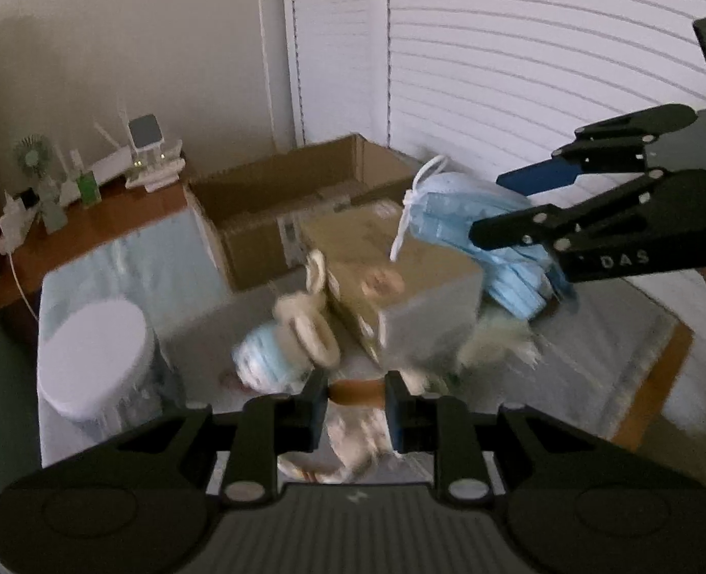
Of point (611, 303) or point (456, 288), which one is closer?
point (456, 288)

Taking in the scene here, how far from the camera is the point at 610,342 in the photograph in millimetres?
279

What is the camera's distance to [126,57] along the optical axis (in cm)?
68.0

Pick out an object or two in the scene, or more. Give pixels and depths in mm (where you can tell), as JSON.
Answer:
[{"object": "small orange foam earplug", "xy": [358, 391], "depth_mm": 146}, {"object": "white-lidded jar", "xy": [95, 350], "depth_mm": 212}, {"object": "white louvred doors", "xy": [539, 72], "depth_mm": 343}, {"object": "little blue plush", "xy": [264, 360], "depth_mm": 244}, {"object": "open cardboard box", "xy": [288, 200]}, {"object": "closed kraft box", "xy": [402, 282], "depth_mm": 261}]

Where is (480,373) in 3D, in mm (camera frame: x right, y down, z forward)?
(96, 65, 271)

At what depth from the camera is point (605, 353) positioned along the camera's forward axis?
0.888 feet

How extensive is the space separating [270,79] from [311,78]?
6.13 inches

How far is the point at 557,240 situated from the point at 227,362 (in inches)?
9.95

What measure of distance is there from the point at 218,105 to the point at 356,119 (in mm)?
415

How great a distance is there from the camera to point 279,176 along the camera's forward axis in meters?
0.44

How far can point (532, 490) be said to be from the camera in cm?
5.5

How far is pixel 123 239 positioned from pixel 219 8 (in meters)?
0.71

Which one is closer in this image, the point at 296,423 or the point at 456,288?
the point at 296,423

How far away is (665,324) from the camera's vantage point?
0.28 meters

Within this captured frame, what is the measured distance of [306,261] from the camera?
1.217 feet

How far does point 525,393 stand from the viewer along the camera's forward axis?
25.4cm

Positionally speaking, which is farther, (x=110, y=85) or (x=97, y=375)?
(x=110, y=85)

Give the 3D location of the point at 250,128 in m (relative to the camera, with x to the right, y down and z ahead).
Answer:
(-0.291, -0.448, 0.988)
